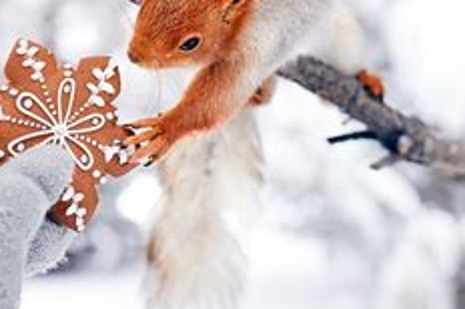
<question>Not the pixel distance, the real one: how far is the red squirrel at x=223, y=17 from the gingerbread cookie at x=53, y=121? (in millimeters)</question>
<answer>123</answer>
